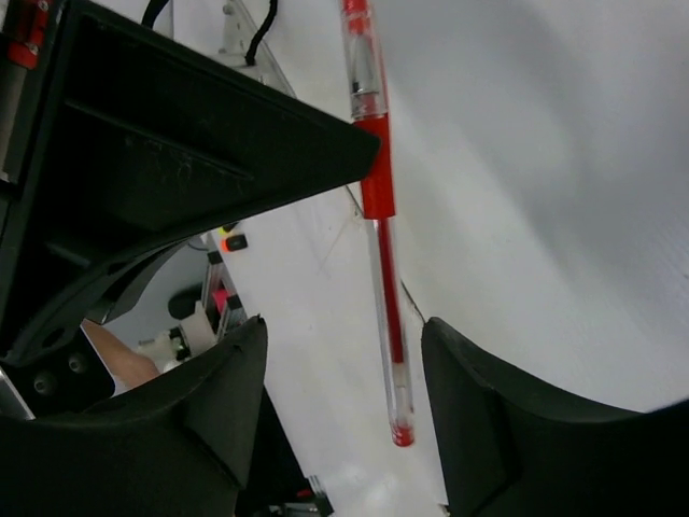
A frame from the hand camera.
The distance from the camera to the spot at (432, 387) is 13.2 centimeters.
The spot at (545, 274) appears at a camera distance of 25.6 centimeters.
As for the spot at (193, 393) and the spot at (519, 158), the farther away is the spot at (519, 158).
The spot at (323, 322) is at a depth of 54.3 centimeters.
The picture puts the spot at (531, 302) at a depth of 27.1 centimeters.
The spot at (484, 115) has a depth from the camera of 26.1 centimeters.
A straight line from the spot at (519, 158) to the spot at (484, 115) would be 3.6 centimeters long.
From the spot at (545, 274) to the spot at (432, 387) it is 15.8 centimeters.
